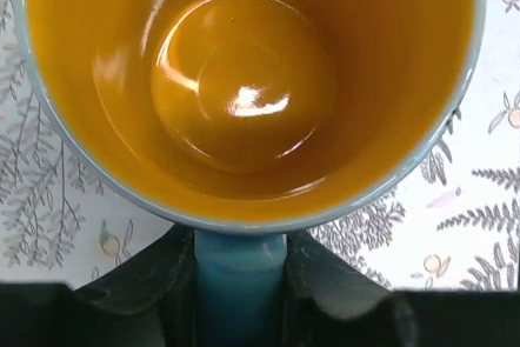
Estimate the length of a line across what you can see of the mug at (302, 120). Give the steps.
True size ≈ 7.1 cm
Opposite edges: (53, 120), (446, 120)
Size in the image = 446 - 53 = 393 px
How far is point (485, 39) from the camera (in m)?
0.196
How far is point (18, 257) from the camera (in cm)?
19.7
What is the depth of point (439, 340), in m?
0.032
